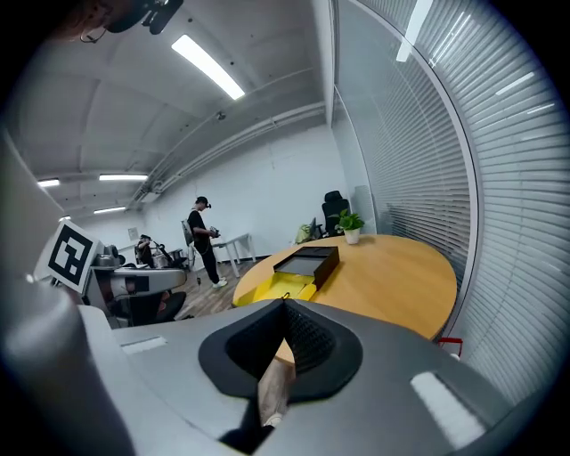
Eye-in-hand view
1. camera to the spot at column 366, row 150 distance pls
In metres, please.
1.056 m
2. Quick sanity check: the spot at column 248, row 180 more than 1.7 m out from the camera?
yes
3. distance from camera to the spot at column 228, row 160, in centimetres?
302.6 cm
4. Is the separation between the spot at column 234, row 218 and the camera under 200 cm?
no
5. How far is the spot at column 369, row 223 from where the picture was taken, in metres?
1.483 m
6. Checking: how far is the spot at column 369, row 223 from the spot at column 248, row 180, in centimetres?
263.7 cm
